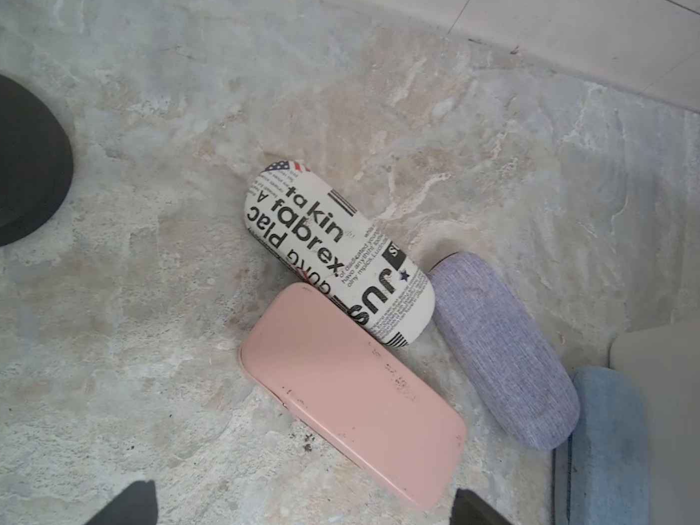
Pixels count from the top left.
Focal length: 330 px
Tell me how much farther the gripper must advance to line up with the pink case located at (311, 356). (Unit: cm) Leave out the unit. 11.4
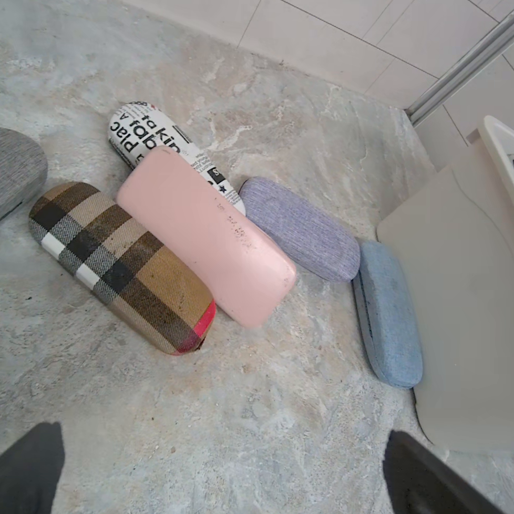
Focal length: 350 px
Tell me how much farther the gripper must advance to line up with the plaid case located at (85, 230). (Unit: cm) Leave out the unit. 17.0
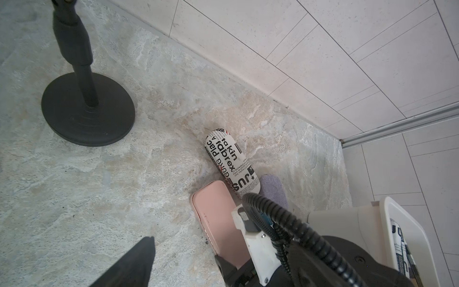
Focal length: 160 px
Tell me how much farther the gripper must advance to line up with the pink case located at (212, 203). (Unit: cm) Leave out the unit. 15.0
